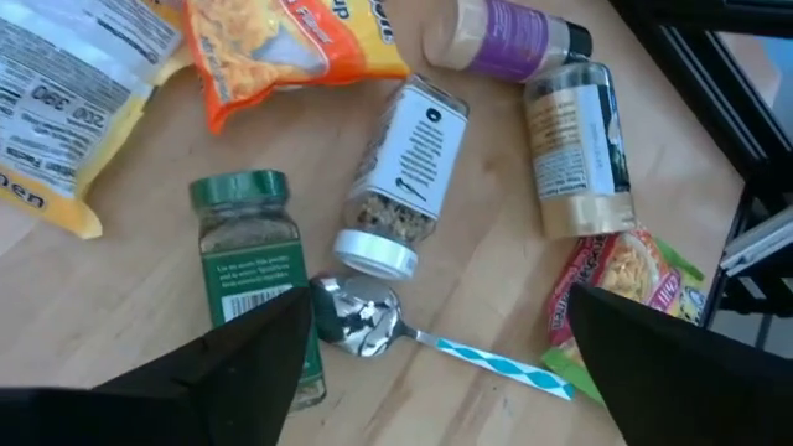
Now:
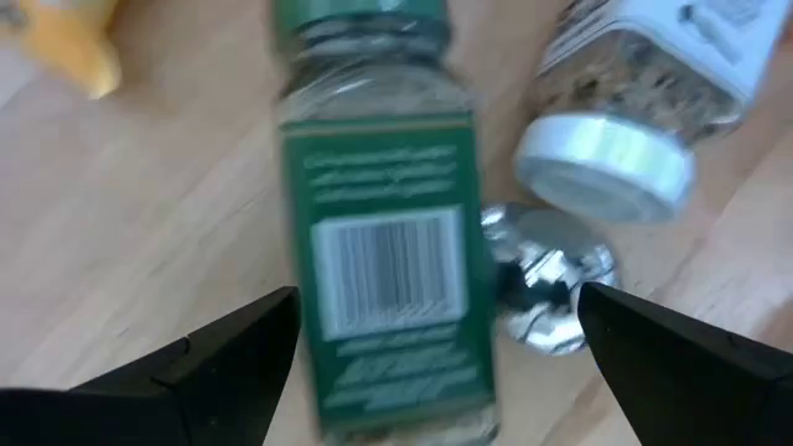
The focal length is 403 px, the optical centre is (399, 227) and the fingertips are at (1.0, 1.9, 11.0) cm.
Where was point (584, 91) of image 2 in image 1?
[361, 216]
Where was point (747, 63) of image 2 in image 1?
[434, 200]
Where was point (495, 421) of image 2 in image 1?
[324, 388]
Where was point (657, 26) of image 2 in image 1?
[386, 188]
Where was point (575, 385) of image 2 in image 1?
[392, 376]
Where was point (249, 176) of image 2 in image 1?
[179, 272]
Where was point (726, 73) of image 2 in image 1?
[423, 205]
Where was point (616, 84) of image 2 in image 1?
[375, 212]
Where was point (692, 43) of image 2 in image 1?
[403, 194]
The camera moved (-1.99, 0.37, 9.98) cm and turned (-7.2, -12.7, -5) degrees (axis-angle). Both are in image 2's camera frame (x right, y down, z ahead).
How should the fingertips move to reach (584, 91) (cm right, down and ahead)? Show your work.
Match in image 1: (361, 216)
Lens distortion: small
Without the rotation = (361, 216) rotated by (7.2, 12.7, 5) degrees = (454, 165)
Shift in x = 454 - 584 = -130 px
Pixels from centre = 454 - 399 = 55 px
Depth = (focal length * move right - pixels from centre * move ahead) / shift = (403 * (-1.99) - 55 * 9.98) / (-130) = (-801.97 - 548.9) / (-130) = -1350.87 / (-130) = 10.4 cm
Right of the camera = (x - centre x) * depth / focal length = (584 - 399) * 10.4 / 403 = 4.8 cm
Down from the camera = (y - centre y) * depth / focal length = (91 - 227) * 10.4 / 403 = -3.5 cm
Offset = (right, down, depth) - fingertips = (4.8, -3.5, 10.4) - (1.0, 1.9, 11.0) = (3.8, -5.4, -0.6) cm
Between the fingers? no
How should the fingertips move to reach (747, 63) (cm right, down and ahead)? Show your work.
Match in image 1: (434, 200)
Lens distortion: small
Without the rotation = (434, 200) rotated by (7.2, 12.7, 5) degrees = (533, 153)
Shift in x = 533 - 747 = -214 px
Pixels from centre = 533 - 399 = 134 px
Depth = (focal length * move right - pixels from centre * move ahead) / shift = (403 * (-1.99) - 134 * 9.98) / (-214) = (-801.97 - 1337.32) / (-214) = -2139.29 / (-214) = 10.0 cm
Right of the camera ~ 8.8 cm
Down from the camera ~ -4.1 cm
Offset = (right, down, depth) - fingertips = (8.8, -4.1, 10.0) - (1.0, 1.9, 11.0) = (7.8, -6.0, -1.0) cm
Between the fingers? no
